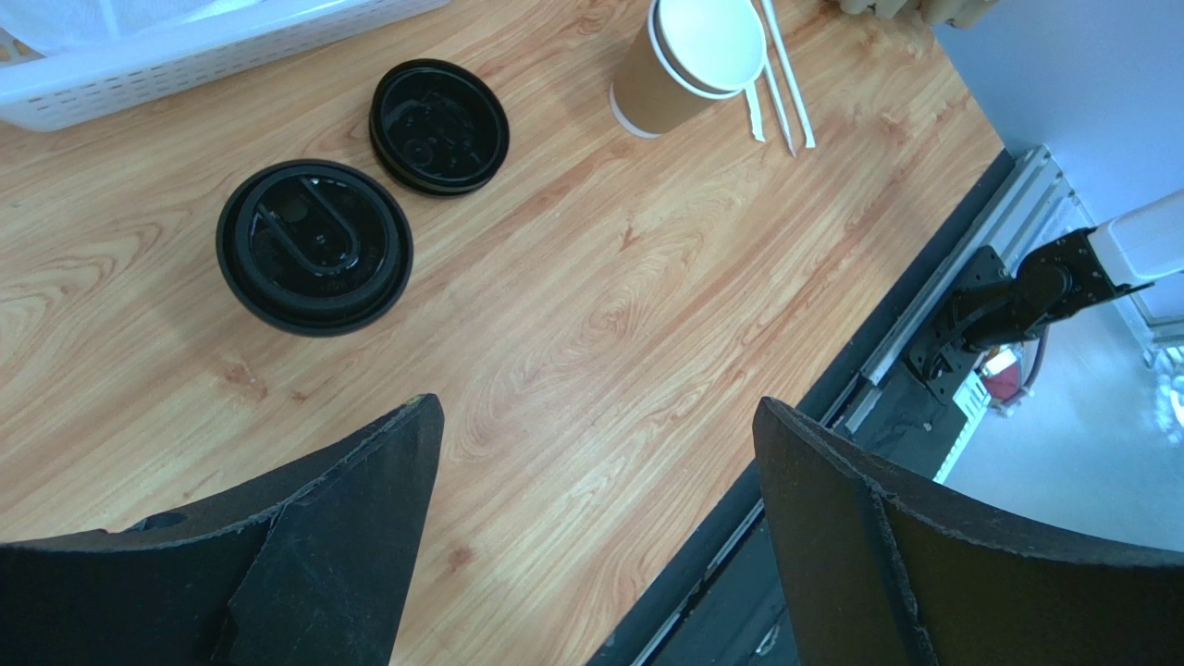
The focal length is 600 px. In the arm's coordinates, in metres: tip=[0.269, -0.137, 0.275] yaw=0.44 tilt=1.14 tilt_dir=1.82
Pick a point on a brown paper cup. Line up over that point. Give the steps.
Brown paper cup: pixel (655, 100)
Going straight down, the gripper lands at: (440, 450)
Error right in the image ≈ 0.128 m
Error up in the image ≈ 0.254 m
Image right, in the arm's axes = (cos(yaw), sin(yaw)) = (cos(0.44), sin(0.44)) = (0.905, 0.426)
Image up, in the arm's axes = (-sin(yaw), cos(yaw)) = (-0.426, 0.905)
Move = error right × image right + error up × image up = 0.128 × (0.905, 0.426) + 0.254 × (-0.426, 0.905) = (0.008, 0.284) m
Target = tip + move = (0.269, -0.137) + (0.008, 0.284) = (0.277, 0.147) m
Distance to move = √(0.008² + 0.284²) = 0.284 m
Lined up already (within 0.02 m)? 0.284 ≥ 0.02, so no
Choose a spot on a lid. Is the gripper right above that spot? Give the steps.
Lid: pixel (314, 232)
Going straight down, the gripper lands at: (440, 450)
Error right in the image ≈ -0.081 m
Error up in the image ≈ 0.097 m
Image right, in the arm's axes = (cos(yaw), sin(yaw)) = (cos(0.44), sin(0.44)) = (0.905, 0.426)
Image up, in the arm's axes = (-sin(yaw), cos(yaw)) = (-0.426, 0.905)
Move = error right × image right + error up × image up = -0.081 × (0.905, 0.426) + 0.097 × (-0.426, 0.905) = (-0.115, 0.053) m
Target = tip + move = (0.269, -0.137) + (-0.115, 0.053) = (0.154, -0.084) m
Distance to move = √((-0.115)² + 0.053²) = 0.127 m
Lined up (within 0.02 m)? 0.127 ≥ 0.02, so no
